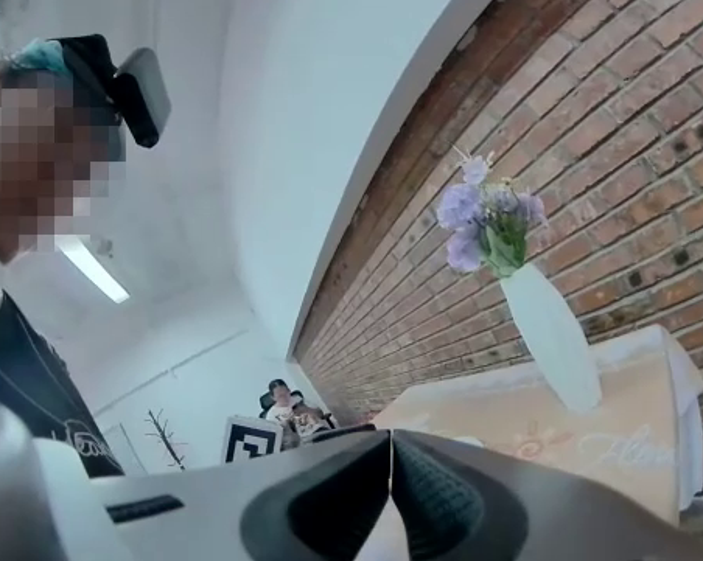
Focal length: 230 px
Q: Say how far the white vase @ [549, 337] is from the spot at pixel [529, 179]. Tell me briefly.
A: It comes to 39.5 centimeters.
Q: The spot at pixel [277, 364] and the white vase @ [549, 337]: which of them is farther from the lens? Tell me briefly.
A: The spot at pixel [277, 364] sits farther back.
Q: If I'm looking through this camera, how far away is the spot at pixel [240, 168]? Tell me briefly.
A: About 160.2 centimeters from the camera.
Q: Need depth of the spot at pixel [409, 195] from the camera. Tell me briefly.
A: Close to 71.6 centimeters.
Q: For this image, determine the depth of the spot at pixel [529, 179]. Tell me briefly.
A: Around 42.0 centimeters.
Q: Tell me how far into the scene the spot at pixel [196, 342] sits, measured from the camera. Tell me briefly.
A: The depth is 310.0 centimeters.
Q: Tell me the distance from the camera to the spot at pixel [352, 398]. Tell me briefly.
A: 197.6 centimeters or so.
